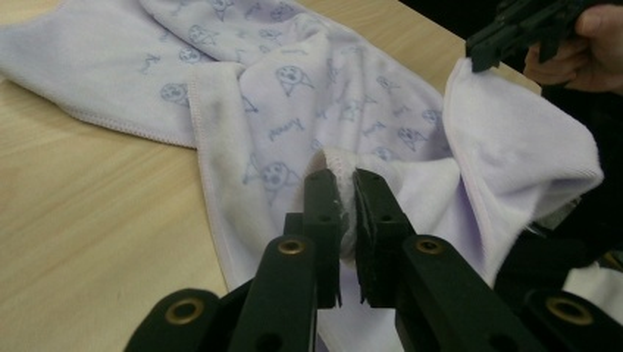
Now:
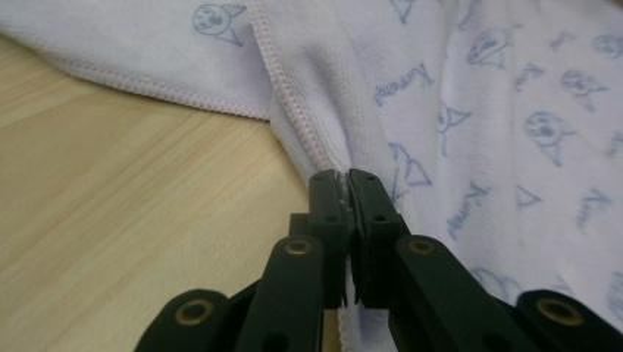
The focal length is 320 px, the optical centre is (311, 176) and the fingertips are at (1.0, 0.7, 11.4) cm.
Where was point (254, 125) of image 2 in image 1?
[190, 153]
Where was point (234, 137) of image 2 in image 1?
[175, 161]
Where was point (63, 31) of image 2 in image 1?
[78, 93]
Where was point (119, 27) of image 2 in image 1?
[113, 94]
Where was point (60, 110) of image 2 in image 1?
[70, 140]
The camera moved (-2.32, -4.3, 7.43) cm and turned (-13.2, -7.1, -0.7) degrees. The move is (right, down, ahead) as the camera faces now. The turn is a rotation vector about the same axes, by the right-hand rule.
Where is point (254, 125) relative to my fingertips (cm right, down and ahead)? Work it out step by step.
Match in image 1: (190, 153)
Lens distortion: small
Without the rotation = (190, 153) rotated by (13.2, 7.1, 0.7) degrees = (230, 77)
Disparity in y = 77 - 125 = -48 px
Pixels from centre = 77 - 176 = -99 px
Depth = (focal length · move down - pixels from centre · move ahead) / disparity = (320 · (-4.3) - (-99) · 7.43) / (-48) = (-1376 - (-735.57)) / (-48) = -640.43 / (-48) = 13.3 cm
Right of the camera = (x - centre x) · depth / focal length = (254 - 311) · 13.3 / 320 = -2.4 cm
Down from the camera = (y - centre y) · depth / focal length = (125 - 176) · 13.3 / 320 = -2.1 cm
From the fingertips = (right, down, depth) - fingertips = (-2.4, -2.1, 13.3) - (1.0, 0.7, 11.4) = (-3.4, -2.8, 1.9) cm
If I closed now, would that point be between the fingertips? no
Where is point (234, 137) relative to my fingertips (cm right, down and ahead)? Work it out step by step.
Match in image 1: (175, 161)
Lens distortion: small
Without the rotation = (175, 161) rotated by (13.2, 7.1, 0.7) degrees = (216, 86)
Disparity in y = 86 - 137 = -51 px
Pixels from centre = 86 - 176 = -90 px
Depth = (focal length · move down - pixels from centre · move ahead) / disparity = (320 · (-4.3) - (-90) · 7.43) / (-51) = (-1376 - (-668.7)) / (-51) = -707.3 / (-51) = 13.9 cm
Right of the camera = (x - centre x) · depth / focal length = (234 - 311) · 13.9 / 320 = -3.3 cm
Down from the camera = (y - centre y) · depth / focal length = (137 - 176) · 13.9 / 320 = -1.7 cm
From the fingertips = (right, down, depth) - fingertips = (-3.3, -1.7, 13.9) - (1.0, 0.7, 11.4) = (-4.3, -2.4, 2.5) cm
If I closed now, would that point be between the fingertips? no
